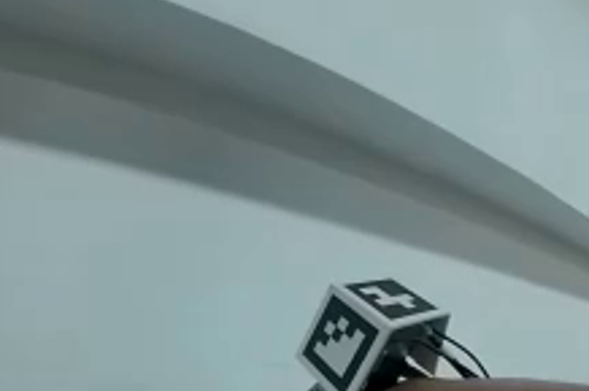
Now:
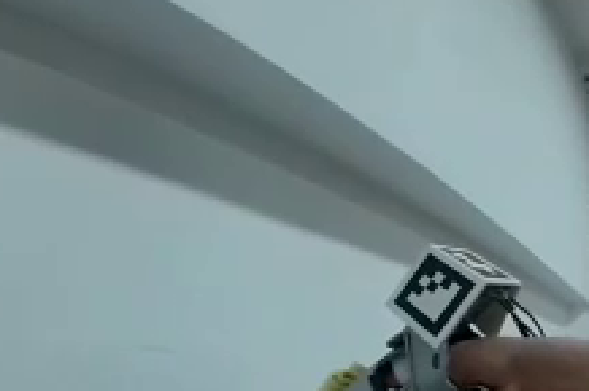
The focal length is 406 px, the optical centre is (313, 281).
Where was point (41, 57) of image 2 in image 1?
[171, 105]
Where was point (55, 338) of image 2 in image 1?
[200, 356]
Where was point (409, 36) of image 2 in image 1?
[501, 51]
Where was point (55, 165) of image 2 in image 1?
[193, 202]
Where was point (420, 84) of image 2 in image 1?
[517, 97]
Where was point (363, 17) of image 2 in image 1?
[458, 39]
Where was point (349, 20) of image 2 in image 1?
[446, 44]
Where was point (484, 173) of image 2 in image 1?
[586, 178]
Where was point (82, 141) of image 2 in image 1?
[214, 179]
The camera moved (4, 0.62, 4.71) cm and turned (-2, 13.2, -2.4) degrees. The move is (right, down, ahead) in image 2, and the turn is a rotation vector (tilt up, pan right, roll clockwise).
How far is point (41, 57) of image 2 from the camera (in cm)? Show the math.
In image 1: (171, 105)
Lens distortion: too large to triangulate
Estimated depth ≈ 44.3 cm
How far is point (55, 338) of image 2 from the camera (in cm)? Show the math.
In image 1: (200, 356)
Lens distortion: too large to triangulate
Estimated depth ≈ 47.1 cm
